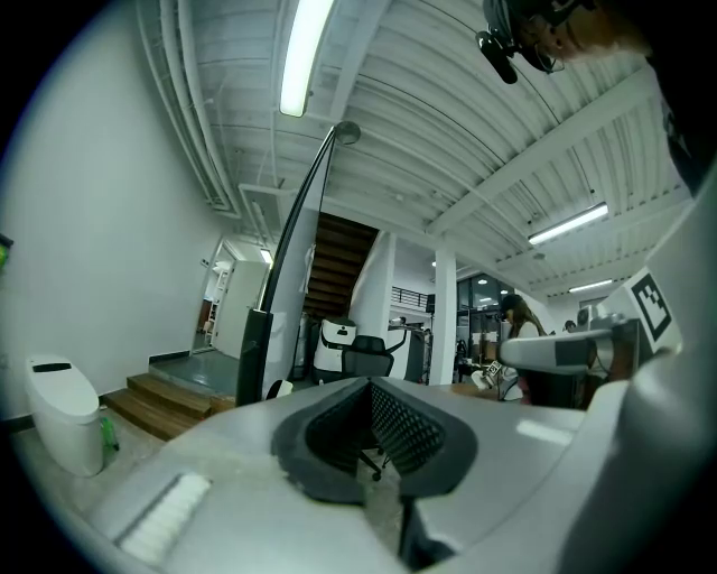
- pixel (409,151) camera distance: 1.2m
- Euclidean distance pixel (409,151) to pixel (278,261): 1.5m
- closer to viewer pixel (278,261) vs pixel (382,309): pixel (278,261)
